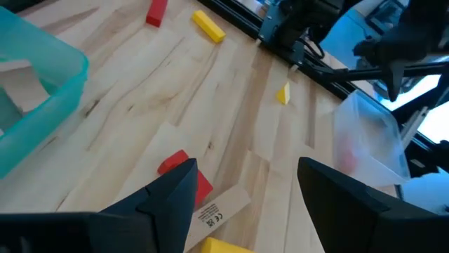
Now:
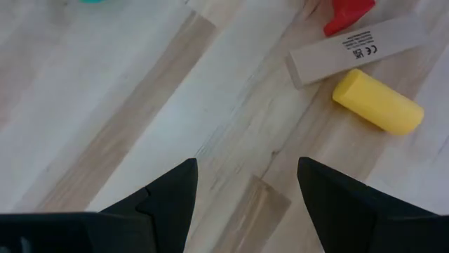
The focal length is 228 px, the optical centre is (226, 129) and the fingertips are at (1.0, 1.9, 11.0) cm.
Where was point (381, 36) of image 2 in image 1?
[223, 205]
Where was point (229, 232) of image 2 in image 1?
out of view
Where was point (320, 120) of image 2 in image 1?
out of view
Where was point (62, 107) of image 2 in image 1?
out of view
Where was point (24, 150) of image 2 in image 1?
out of view
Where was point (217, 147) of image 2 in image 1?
out of view
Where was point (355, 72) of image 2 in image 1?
[209, 240]
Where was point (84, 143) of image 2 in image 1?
out of view
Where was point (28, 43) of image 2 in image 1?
out of view
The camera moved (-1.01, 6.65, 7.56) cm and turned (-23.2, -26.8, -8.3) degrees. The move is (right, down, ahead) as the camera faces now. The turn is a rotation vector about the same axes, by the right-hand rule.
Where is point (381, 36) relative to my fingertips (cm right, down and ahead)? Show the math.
Same point in image 1: (223, 205)
Lens distortion: small
Corrected for the turn = (223, 205) rotated by (23.2, 26.8, 8.3) degrees = (331, 118)
Shift in y = 118 - 36 = 82 px
Pixels from centre = 118 - 129 = -11 px
Depth = (focal length × move down - pixels from centre × move ahead) / shift = (228 × 6.65 - (-11) × 7.56) / 82 = (1516.2 - (-83.16)) / 82 = 1599.36 / 82 = 19.5 cm
Right of the camera ≈ 13.4 cm
Down from the camera ≈ -8.0 cm
Offset = (right, down, depth) - fingertips = (13.4, -8.0, 19.5) - (1.0, 1.9, 11.0) = (12.4, -9.9, 8.5) cm
Between the fingers? no
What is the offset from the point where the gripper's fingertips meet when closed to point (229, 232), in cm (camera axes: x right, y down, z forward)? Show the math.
Same point in image 1: out of view, so can't triangulate
Depth ≈ 18.1 cm
Right of the camera = (x - centre x) × depth / focal length = (229 - 226) × 18.1 / 228 = 0.2 cm
Down from the camera = (y - centre y) × depth / focal length = (232 - 129) × 18.1 / 228 = 8.2 cm
Offset = (right, down, depth) - fingertips = (0.2, 8.2, 18.1) - (1.0, 1.9, 11.0) = (-0.8, 6.3, 7.1) cm
Between the fingers? no
